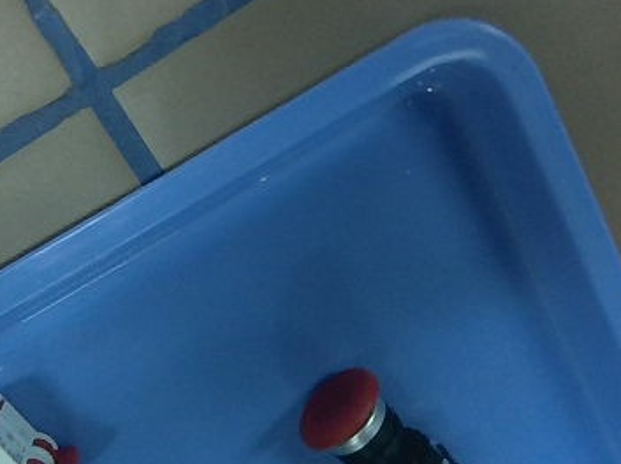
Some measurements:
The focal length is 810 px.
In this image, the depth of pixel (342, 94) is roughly 0.26 meters.
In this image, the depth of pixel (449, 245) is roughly 0.31 meters.
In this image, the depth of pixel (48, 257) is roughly 0.26 meters.
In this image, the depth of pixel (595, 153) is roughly 0.31 meters.
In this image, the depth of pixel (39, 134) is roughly 0.27 meters.
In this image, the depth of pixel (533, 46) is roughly 0.30 meters.
